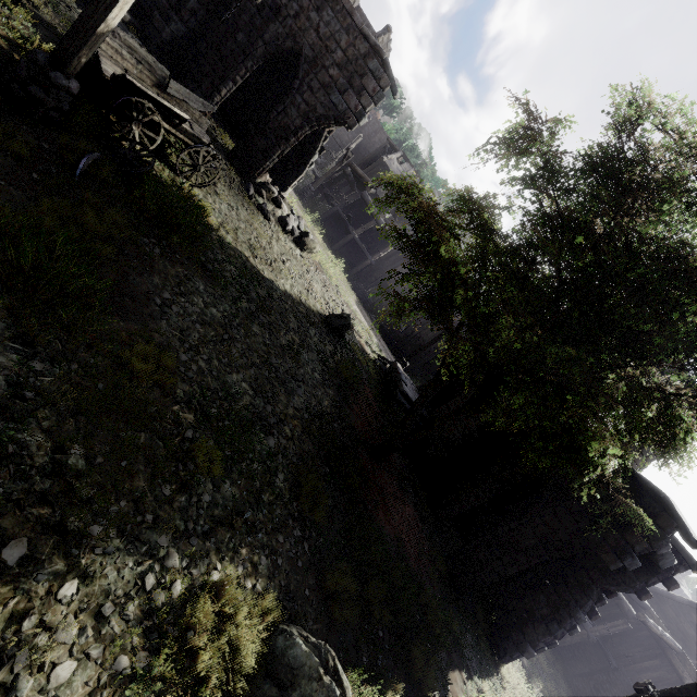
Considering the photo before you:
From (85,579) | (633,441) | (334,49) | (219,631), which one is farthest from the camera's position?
(334,49)

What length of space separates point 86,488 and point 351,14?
1598 centimetres

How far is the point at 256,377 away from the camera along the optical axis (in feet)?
25.3

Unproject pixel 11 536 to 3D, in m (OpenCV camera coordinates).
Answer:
(-2.91, 1.62, 3.01)

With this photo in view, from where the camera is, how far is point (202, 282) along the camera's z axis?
783cm

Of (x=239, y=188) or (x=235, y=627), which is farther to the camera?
(x=239, y=188)

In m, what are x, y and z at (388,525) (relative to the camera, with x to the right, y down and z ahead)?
(1.09, 4.85, 9.55)

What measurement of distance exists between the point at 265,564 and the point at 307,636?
1115 mm

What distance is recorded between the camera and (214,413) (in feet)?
19.4

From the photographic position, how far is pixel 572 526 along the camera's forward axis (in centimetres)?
1055

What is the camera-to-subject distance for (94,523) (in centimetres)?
359

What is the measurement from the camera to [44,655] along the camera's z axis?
2756 mm

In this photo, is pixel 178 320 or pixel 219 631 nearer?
pixel 219 631

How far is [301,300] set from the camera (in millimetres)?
12961

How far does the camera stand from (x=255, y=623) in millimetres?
4305

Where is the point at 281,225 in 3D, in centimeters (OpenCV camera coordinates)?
(-285, -521, 1483)

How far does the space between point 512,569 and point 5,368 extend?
13070 millimetres

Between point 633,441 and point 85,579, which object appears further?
point 633,441

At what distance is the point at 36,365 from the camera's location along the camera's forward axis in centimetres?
395

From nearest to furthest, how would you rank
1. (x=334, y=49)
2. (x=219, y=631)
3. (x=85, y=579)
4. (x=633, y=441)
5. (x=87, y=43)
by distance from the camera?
(x=85, y=579) < (x=219, y=631) < (x=87, y=43) < (x=633, y=441) < (x=334, y=49)

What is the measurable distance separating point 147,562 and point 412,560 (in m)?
8.03

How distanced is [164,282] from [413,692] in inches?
357

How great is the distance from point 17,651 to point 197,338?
4775 millimetres
